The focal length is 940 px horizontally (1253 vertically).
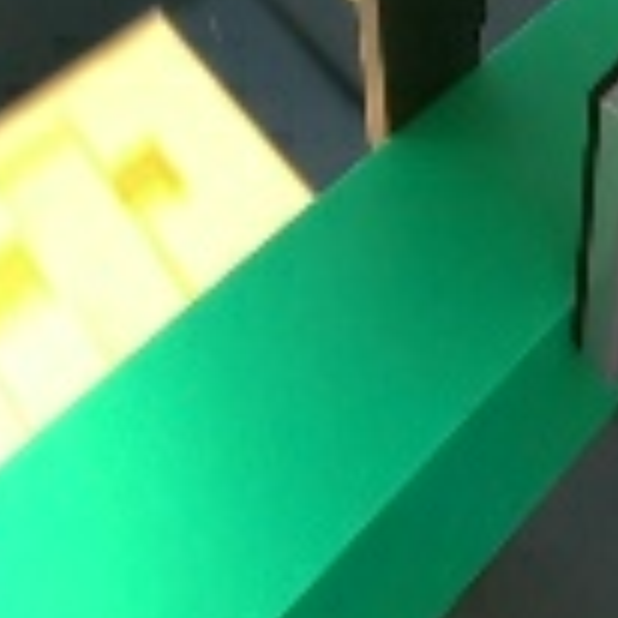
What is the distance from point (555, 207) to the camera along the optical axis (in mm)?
153

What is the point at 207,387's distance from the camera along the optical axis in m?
0.141

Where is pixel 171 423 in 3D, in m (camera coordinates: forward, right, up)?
(0.138, -0.019, -0.012)

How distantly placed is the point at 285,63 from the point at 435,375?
15.90 inches

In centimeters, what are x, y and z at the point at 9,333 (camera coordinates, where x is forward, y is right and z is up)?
(38.5, -11.3, -0.8)

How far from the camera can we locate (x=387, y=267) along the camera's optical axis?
15.0 cm

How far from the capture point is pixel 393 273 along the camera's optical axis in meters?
0.149

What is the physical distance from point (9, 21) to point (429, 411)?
413mm

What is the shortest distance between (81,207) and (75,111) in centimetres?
4.0

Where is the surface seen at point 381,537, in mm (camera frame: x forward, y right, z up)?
(129, 10, -24)

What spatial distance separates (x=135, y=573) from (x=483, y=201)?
0.234 ft

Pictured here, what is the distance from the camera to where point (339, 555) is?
124 millimetres

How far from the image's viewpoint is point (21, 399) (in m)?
0.368

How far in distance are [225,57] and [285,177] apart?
0.462 feet

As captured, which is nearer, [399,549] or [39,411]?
[399,549]

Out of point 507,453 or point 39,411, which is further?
point 39,411

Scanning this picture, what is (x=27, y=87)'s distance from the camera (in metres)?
0.517

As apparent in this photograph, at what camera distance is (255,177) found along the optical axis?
0.411 m

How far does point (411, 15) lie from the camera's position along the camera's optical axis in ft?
0.525
